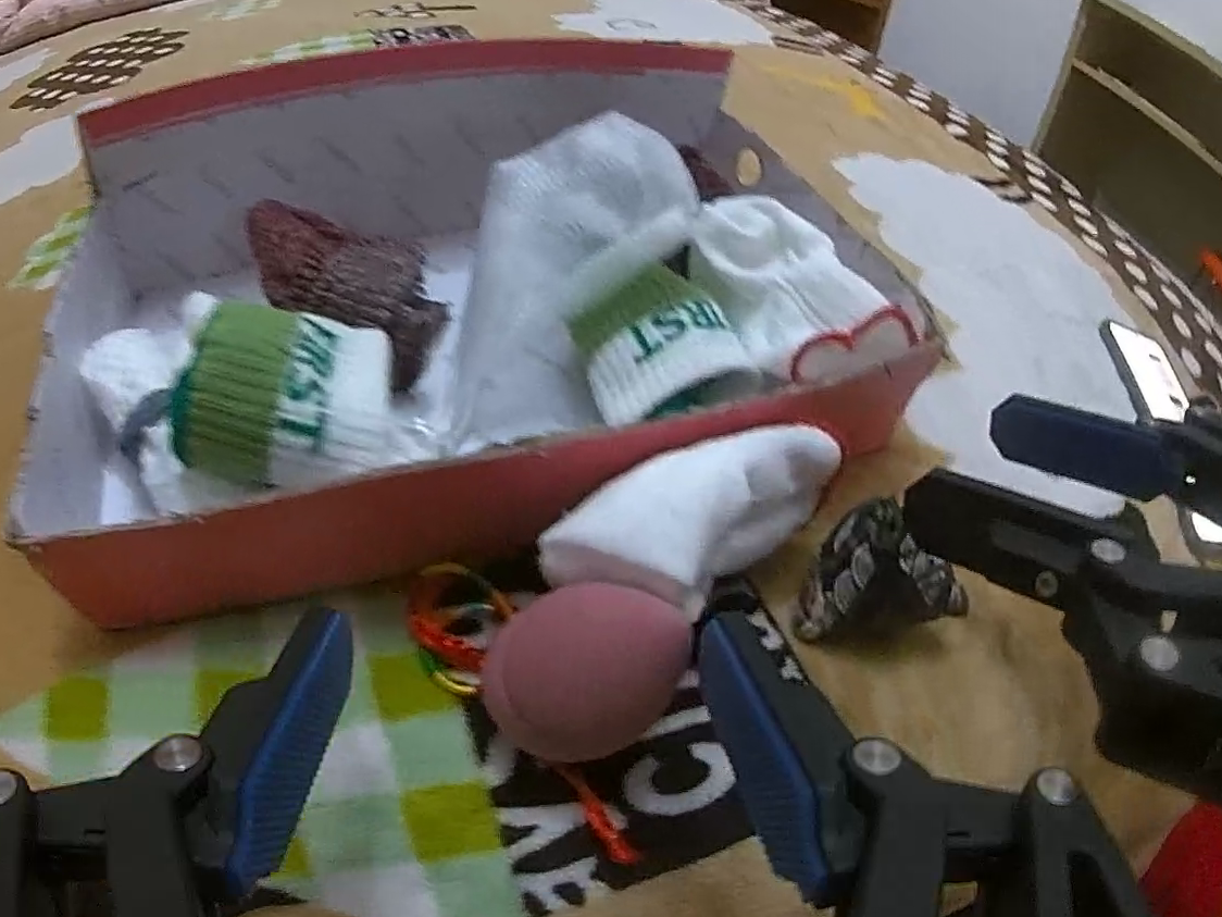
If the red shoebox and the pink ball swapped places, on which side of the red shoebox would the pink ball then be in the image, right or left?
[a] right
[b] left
b
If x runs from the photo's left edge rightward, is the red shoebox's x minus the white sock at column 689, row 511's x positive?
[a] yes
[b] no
b
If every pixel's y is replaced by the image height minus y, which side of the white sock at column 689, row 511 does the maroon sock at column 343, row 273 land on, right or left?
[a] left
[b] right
a
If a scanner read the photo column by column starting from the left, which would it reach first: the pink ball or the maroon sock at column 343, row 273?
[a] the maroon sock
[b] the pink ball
a
